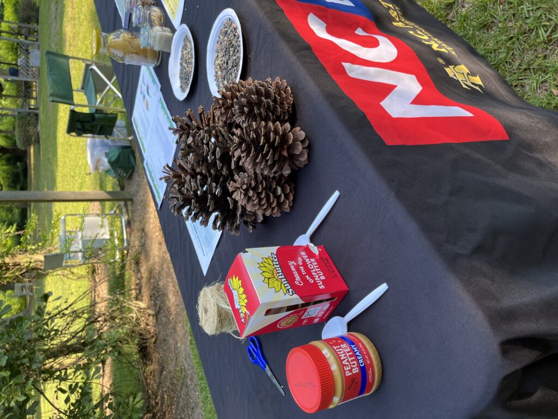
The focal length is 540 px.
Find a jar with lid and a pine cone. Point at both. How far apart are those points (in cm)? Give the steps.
Jar with lid: at (333, 371), depth: about 72.4 cm
Pine cone: at (254, 101), depth: about 86.8 cm
Gap across the image: about 40.2 cm
Depth gap = 86.8 - 72.4 = 14.4 cm
Total distance = sqrt(gap across the image^2 + depth gap^2) = sqrt(40.2^2 + 14.4^2) = 42.7 cm
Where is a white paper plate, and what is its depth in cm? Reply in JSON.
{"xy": [214, 46], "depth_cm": 111.0}
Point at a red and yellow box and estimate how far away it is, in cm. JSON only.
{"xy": [283, 288], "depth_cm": 76.4}
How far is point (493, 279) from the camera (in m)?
0.688
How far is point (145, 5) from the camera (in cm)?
132.7
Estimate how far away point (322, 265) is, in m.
0.831
